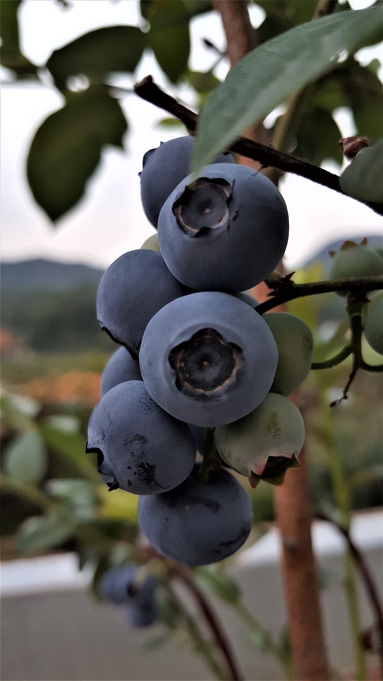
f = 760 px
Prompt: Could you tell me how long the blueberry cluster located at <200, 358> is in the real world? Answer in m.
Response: Around 0.052 m

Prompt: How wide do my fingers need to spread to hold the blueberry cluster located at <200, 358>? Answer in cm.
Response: Around 2.4 cm

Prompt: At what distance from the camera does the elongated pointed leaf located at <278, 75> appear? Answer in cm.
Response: Around 7.3 cm

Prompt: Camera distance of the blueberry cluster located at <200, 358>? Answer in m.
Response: Around 0.086 m

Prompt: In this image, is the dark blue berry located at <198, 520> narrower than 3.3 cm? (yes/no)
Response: Yes

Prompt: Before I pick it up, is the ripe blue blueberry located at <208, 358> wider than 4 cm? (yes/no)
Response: No

